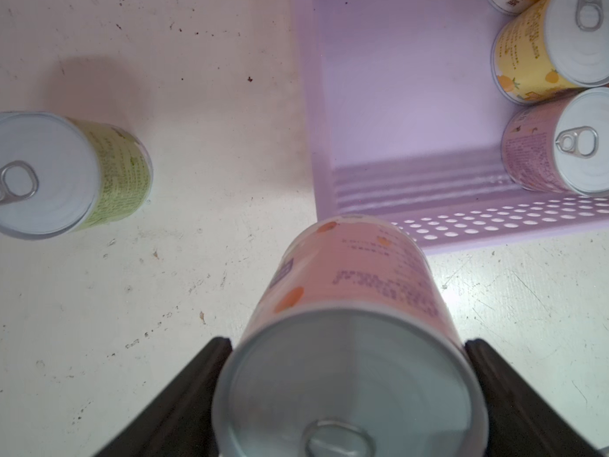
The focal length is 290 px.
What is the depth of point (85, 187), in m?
0.183
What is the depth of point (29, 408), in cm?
24.2
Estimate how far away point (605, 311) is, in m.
0.297
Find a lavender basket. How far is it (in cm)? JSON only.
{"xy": [397, 24], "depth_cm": 25.6}
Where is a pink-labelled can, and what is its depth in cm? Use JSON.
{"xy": [573, 141], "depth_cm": 21.7}
